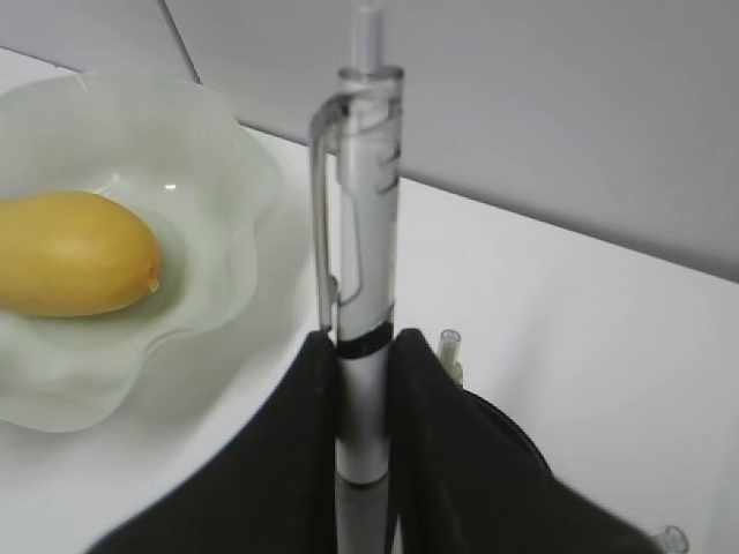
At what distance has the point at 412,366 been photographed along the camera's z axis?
100 mm

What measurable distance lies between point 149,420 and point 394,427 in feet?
0.69

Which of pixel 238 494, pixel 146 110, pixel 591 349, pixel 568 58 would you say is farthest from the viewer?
pixel 146 110

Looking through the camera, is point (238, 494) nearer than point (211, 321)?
Yes

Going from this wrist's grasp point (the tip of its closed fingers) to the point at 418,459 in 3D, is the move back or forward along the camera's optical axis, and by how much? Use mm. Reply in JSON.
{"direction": "back", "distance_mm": 41}

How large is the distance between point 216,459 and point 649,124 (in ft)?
0.76

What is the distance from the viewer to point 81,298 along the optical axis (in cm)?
27.9

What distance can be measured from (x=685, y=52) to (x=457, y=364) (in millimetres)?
164

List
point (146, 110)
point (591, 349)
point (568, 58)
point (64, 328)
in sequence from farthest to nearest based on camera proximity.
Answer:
1. point (146, 110)
2. point (64, 328)
3. point (591, 349)
4. point (568, 58)

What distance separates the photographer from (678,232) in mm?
291

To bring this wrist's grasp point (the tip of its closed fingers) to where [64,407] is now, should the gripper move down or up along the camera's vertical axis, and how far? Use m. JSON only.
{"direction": "down", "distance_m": 0.040}

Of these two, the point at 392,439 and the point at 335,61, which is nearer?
the point at 392,439

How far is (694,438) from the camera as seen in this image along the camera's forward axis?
0.26 meters

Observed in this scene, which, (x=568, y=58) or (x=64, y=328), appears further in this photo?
(x=64, y=328)

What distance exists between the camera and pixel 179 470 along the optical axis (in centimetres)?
26.6

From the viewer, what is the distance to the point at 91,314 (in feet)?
0.96

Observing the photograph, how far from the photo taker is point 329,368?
0.10 metres

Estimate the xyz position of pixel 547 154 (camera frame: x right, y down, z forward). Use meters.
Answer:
(0.088, -0.051, 0.284)

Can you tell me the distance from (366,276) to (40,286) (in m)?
0.24

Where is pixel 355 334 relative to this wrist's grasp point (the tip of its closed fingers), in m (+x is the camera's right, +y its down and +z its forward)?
(-0.002, -0.011, -0.014)

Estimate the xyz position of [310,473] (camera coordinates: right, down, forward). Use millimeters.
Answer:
(-8, 27, 71)

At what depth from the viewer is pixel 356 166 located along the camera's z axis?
0.311ft

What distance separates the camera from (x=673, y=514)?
0.24 m

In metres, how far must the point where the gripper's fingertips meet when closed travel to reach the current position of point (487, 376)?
0.17

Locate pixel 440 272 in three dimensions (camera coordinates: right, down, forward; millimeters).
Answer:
(38, 10, 310)

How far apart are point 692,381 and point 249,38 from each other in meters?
0.28

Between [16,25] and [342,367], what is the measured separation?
0.43m
